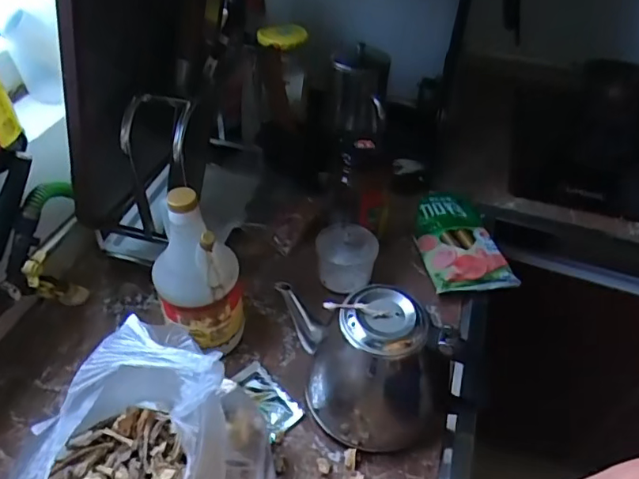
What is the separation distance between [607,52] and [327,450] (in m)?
0.94

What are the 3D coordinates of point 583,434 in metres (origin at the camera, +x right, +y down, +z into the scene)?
(0.515, 0.381, 0.995)

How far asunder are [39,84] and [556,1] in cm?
75.5

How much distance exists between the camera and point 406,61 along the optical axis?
913mm

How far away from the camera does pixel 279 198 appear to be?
800mm

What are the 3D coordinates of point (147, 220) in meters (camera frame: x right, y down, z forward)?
(-0.209, -0.023, 0.638)

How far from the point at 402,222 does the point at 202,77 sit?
0.36m

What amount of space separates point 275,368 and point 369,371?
13.0cm

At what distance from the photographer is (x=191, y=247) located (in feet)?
1.64

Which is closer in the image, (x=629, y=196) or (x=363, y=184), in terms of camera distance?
(x=363, y=184)

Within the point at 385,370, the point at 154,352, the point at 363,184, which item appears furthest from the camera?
the point at 363,184

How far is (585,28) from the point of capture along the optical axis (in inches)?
35.53

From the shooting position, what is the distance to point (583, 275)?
0.83m

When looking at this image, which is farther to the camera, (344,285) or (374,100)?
(374,100)

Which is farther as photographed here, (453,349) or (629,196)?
(629,196)

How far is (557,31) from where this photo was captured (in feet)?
2.84

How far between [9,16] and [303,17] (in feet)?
1.36

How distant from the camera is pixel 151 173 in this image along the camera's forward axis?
82.6 centimetres

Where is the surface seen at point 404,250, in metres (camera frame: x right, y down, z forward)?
(0.129, 0.016, 0.783)

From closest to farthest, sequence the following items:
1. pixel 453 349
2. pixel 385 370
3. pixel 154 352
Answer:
pixel 154 352 < pixel 453 349 < pixel 385 370

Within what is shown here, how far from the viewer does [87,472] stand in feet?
1.62

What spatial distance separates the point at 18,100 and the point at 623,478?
785mm

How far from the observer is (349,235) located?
2.201 feet
